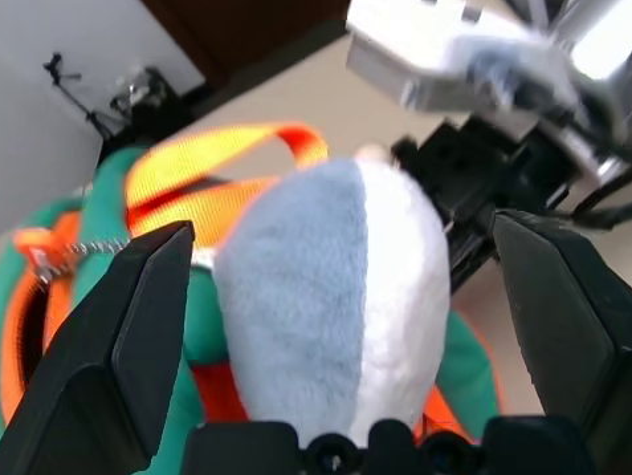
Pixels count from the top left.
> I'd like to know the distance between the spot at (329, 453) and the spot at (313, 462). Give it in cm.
0.3
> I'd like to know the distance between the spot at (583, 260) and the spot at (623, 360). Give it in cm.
2.2
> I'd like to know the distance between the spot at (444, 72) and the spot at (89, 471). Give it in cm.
14.3
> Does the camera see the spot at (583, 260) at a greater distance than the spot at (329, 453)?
yes
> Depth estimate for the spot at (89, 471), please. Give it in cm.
8.0
